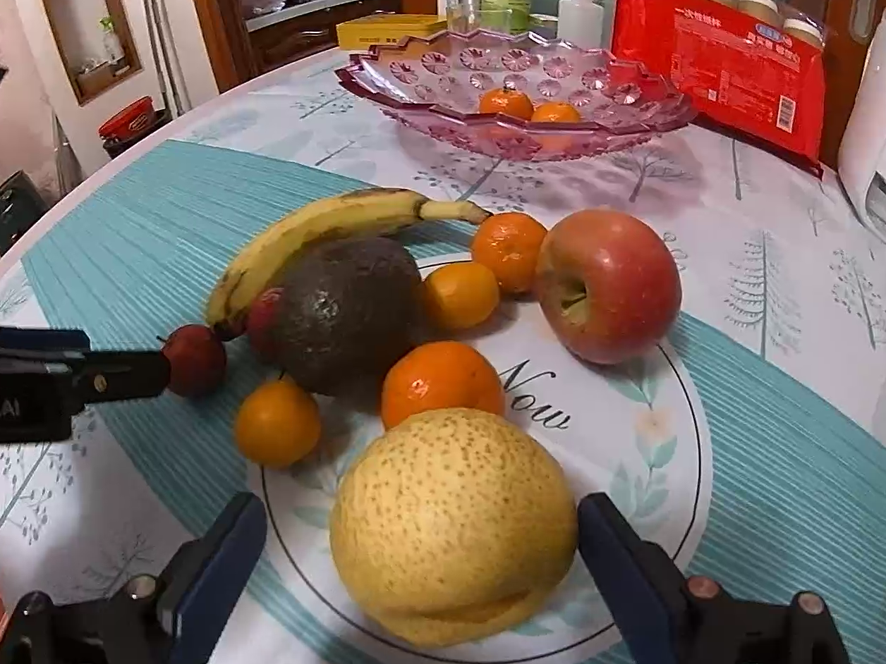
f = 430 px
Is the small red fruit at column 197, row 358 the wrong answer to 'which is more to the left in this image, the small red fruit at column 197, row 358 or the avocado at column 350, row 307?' no
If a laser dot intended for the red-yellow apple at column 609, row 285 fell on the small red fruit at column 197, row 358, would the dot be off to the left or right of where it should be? left
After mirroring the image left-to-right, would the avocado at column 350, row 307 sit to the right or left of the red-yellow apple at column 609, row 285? right
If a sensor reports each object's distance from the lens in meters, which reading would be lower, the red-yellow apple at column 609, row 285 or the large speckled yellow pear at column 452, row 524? the large speckled yellow pear
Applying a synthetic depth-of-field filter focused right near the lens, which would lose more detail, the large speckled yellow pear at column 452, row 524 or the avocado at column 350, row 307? the avocado
